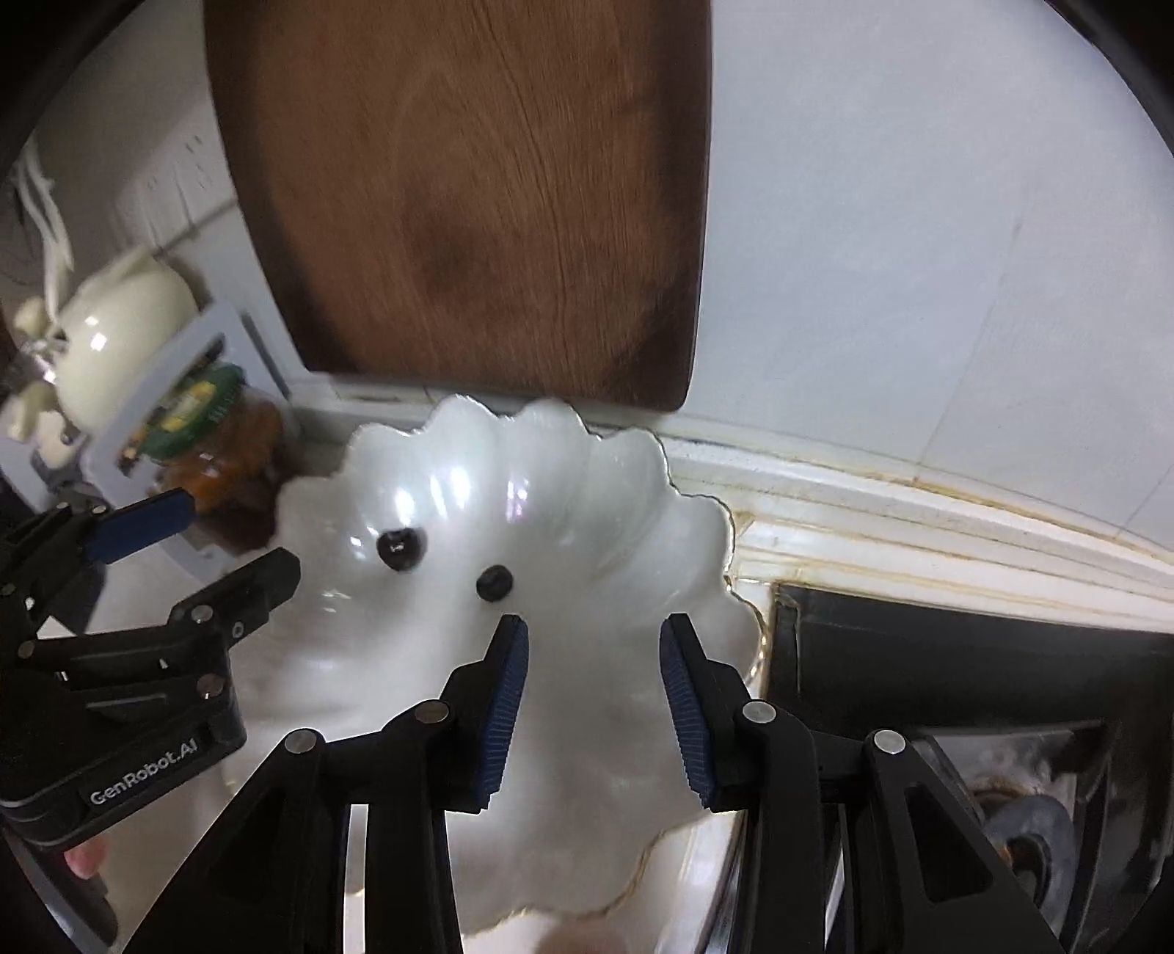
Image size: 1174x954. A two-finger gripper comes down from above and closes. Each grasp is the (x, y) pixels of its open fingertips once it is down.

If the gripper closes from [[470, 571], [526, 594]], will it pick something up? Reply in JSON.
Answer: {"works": true}

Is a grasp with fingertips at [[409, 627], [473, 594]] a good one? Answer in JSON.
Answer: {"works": false, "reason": "misses"}

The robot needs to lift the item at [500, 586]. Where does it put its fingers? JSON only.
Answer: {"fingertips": [[463, 603], [527, 566]]}

